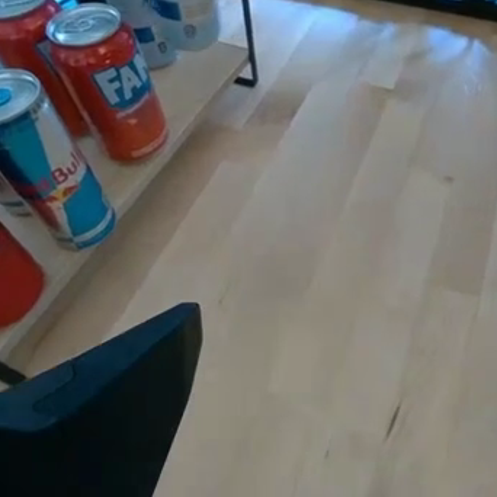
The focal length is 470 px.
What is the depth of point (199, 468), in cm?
33.0
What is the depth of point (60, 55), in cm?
34.4
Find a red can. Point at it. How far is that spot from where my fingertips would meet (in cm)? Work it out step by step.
Where the fingertips would meet: at (358, 322), depth ≈ 11.0 cm
Red can: at (96, 55), depth ≈ 34.3 cm
Ahead = object depth - fingertip depth = 34.3 - 11.0 = 23.3 cm
Right of the fingertips ≈ -17.1 cm
Down from the fingertips ≈ -15.5 cm
Distance = sqrt(ahead^2 + right^2 + down^2) = sqrt(23.3^2 + (-17.1)^2 + (-15.5)^2) = 32.8 cm
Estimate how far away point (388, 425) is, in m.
0.345
